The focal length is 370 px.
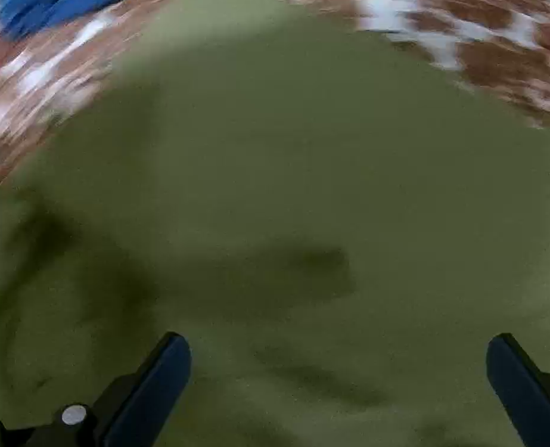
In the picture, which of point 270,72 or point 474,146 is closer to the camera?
point 474,146

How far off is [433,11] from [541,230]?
438 millimetres

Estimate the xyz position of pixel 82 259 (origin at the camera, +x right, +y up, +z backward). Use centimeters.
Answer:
(-13.3, -2.3, -22.6)

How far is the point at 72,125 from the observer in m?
0.259

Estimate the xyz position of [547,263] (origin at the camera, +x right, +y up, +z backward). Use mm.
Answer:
(175, -25, -188)

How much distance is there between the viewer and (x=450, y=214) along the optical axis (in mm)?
206

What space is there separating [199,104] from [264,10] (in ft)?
0.365

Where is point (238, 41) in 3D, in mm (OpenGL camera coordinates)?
(-34, 145, -268)

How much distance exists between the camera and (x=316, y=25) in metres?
0.272

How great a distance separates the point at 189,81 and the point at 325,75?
0.333ft

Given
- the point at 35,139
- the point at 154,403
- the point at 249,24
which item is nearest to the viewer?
the point at 154,403

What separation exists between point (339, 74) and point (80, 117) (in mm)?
209

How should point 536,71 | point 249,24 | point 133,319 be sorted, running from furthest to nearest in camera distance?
point 536,71
point 249,24
point 133,319

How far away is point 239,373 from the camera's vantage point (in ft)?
0.587

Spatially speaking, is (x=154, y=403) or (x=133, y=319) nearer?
(x=154, y=403)

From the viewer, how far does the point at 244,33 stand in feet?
0.888

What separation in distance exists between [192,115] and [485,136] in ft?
0.674

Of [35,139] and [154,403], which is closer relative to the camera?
[154,403]

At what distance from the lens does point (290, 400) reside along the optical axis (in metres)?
0.167

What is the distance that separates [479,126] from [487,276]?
0.360ft

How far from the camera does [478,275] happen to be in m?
0.191

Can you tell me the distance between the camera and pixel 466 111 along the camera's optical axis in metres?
0.231

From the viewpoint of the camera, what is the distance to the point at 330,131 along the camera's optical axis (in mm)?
232
